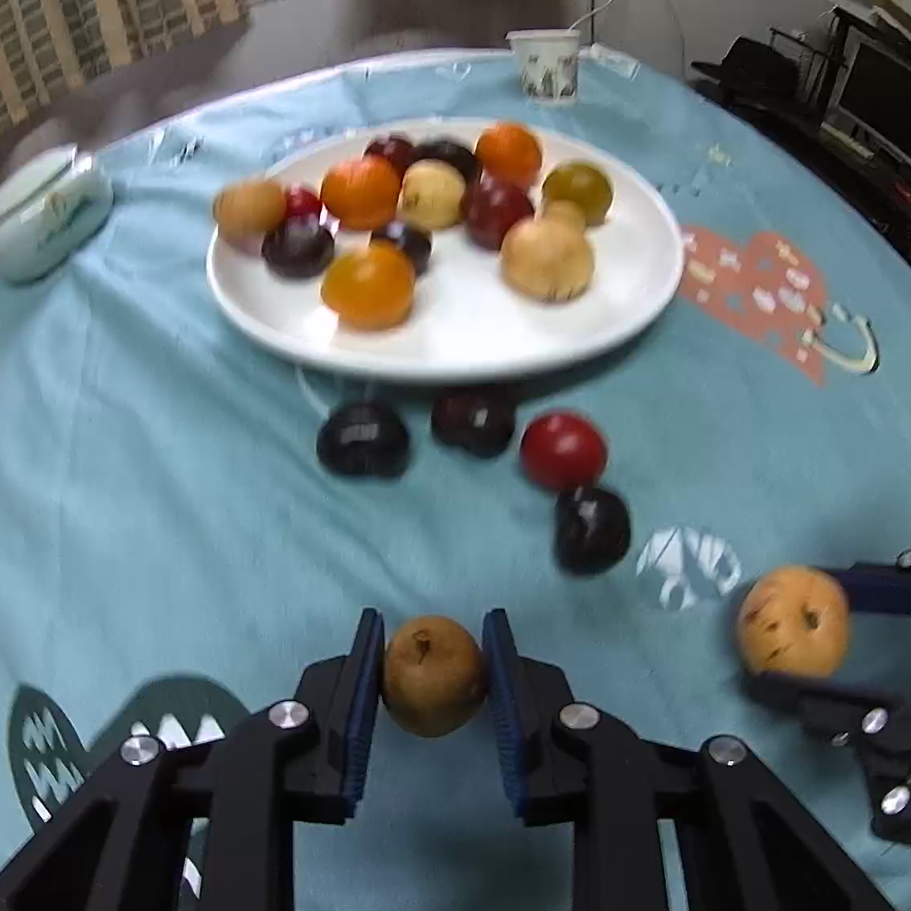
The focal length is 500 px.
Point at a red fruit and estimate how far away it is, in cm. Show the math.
Position in the image: (564, 449)
Opposite edges: (520, 457), (606, 443)
Size in the image = sqrt((606 - 520)^2 + (457 - 443)^2) = 87 px
Actual size ≈ 3.2 cm
Depth = focal length * actual size / size in the image = 500 * 3.2 / 87 = 18.4 cm
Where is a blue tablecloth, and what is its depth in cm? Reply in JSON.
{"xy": [125, 501], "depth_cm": 19.4}
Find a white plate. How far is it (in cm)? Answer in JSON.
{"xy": [478, 331], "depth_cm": 21.7}
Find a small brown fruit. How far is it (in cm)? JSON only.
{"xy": [432, 675], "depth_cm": 10.4}
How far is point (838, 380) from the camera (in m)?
0.21
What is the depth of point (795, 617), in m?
0.12
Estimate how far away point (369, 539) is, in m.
0.18
